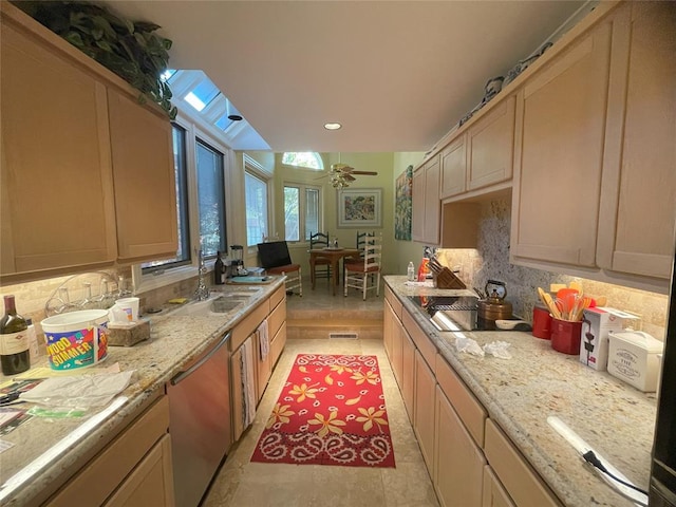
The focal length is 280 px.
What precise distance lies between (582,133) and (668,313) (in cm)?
64

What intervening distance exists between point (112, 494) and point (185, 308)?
1248 mm

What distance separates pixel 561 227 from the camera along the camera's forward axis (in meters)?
0.98

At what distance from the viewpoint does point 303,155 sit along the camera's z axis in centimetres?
583

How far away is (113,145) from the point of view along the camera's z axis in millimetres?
1161

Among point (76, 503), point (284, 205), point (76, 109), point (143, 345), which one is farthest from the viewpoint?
point (284, 205)

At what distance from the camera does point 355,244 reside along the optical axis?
21.4 ft

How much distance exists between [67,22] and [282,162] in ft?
14.6

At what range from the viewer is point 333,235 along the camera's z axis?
21.2 feet

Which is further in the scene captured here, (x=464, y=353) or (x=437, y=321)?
(x=437, y=321)

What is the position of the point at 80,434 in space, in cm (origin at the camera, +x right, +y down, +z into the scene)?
(-67, 47, 72)

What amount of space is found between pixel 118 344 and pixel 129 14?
4.82ft

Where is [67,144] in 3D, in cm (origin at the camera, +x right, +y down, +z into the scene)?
(-94, -38, 97)

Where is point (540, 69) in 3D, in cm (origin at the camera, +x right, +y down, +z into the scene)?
(76, -69, 104)

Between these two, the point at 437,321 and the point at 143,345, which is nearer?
the point at 143,345

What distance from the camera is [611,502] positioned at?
0.56 meters

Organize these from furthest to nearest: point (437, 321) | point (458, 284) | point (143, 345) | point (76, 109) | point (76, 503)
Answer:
1. point (458, 284)
2. point (437, 321)
3. point (143, 345)
4. point (76, 109)
5. point (76, 503)

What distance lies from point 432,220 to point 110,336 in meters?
2.26

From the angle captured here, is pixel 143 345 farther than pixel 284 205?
No

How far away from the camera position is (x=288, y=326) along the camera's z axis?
12.3 feet

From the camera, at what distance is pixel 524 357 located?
115cm

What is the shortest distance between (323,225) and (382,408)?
4627 millimetres

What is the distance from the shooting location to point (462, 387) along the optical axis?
3.62 ft
